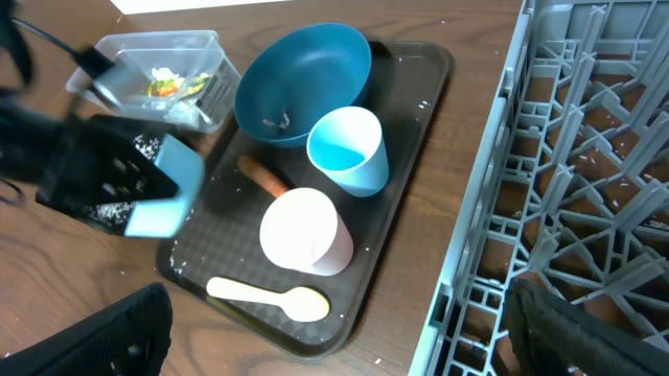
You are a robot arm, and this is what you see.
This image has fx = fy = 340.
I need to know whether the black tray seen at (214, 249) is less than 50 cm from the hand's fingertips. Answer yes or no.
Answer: yes
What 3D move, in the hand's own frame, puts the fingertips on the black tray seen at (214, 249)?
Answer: 15.3 cm left / 18.5 cm down / 29.3 cm forward
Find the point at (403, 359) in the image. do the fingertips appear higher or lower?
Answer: higher
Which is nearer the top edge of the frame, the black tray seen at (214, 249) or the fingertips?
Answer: the black tray seen at (214, 249)
